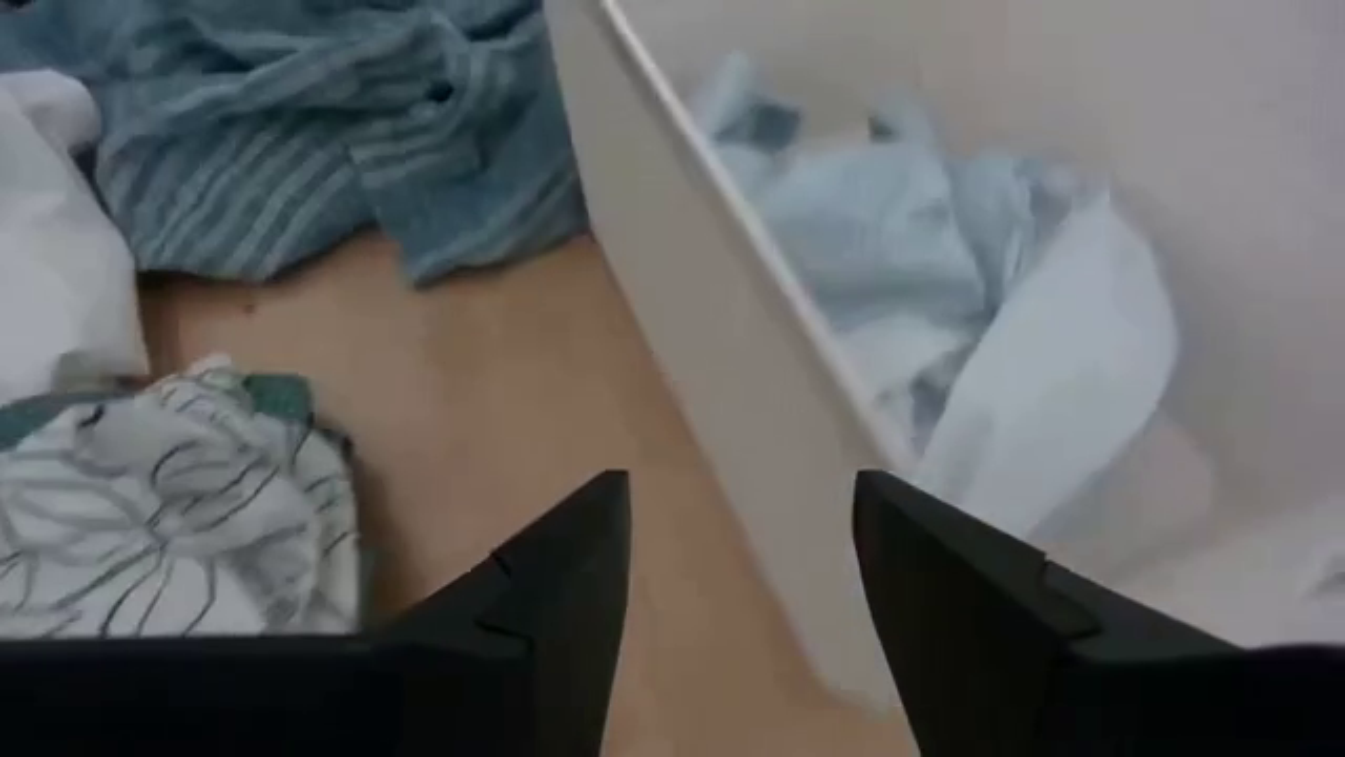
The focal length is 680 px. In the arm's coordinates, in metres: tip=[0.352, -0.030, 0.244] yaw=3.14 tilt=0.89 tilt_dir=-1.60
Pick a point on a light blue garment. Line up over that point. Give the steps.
Light blue garment: at (316, 118)
Spot straight below the gripper: (683, 685)
Offset right in the picture: about -0.224 m
Offset up in the picture: about 0.307 m
Picture right, in the arm's axes = (cos(yaw), sin(yaw)) = (cos(3.14), sin(3.14)) = (-1.000, 0.002)
Picture up, in the arm's axes = (-sin(yaw), cos(yaw)) = (-0.002, -1.000)
Move = offset right * picture right + offset up * picture up = -0.224 * (-1.000, 0.002) + 0.307 * (-0.002, -1.000) = (0.223, -0.307) m
New position = tip + move = (0.352, -0.030) + (0.223, -0.307) = (0.575, -0.337) m
Length of the move = sqrt(0.223^2 + (-0.307)^2) = 0.379 m
Lined up to begin with (within 0.02 m)? 0.379 >= 0.02, so no
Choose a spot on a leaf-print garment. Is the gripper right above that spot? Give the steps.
Leaf-print garment: at (179, 497)
Spot straight below the gripper: (683, 685)
Offset right in the picture: about -0.188 m
Offset up in the picture: about 0.049 m
Picture right, in the arm's axes = (cos(yaw), sin(yaw)) = (cos(3.14), sin(3.14)) = (-1.000, 0.002)
Picture up, in the arm's axes = (-sin(yaw), cos(yaw)) = (-0.002, -1.000)
Move = offset right * picture right + offset up * picture up = -0.188 * (-1.000, 0.002) + 0.049 * (-0.002, -1.000) = (0.188, -0.049) m
New position = tip + move = (0.352, -0.030) + (0.188, -0.049) = (0.540, -0.079) m
Length of the move = sqrt(0.188^2 + (-0.049)^2) = 0.194 m
Lined up (within 0.02 m)? 0.194 >= 0.02, so no
